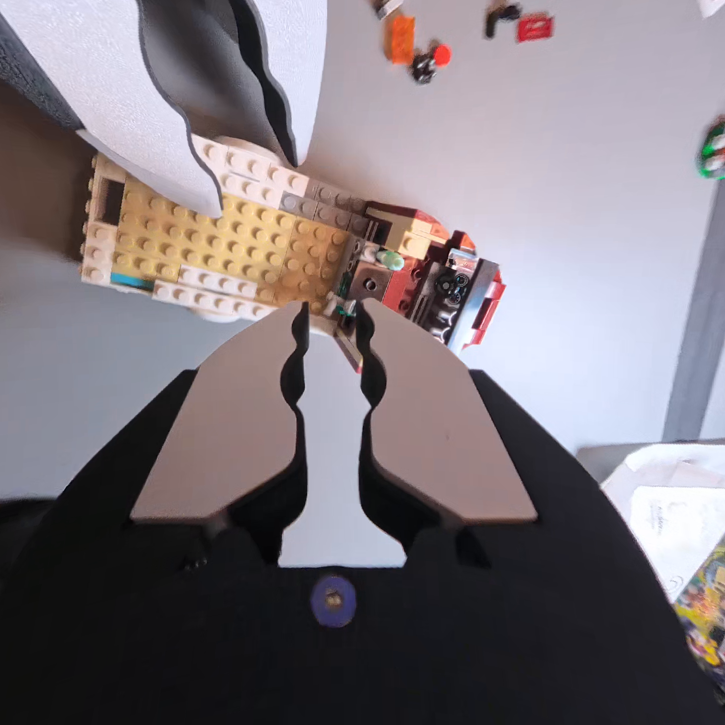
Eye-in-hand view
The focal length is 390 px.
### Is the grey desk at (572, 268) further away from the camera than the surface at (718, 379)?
No.

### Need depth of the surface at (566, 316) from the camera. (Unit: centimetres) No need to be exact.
Roughly 26 centimetres.

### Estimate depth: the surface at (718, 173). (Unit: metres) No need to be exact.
0.24 metres or so.

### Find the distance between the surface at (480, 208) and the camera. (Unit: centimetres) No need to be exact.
The depth is 20 centimetres.

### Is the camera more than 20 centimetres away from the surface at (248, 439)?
No.

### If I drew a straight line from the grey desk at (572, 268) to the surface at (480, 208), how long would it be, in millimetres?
My estimate is 80 millimetres.

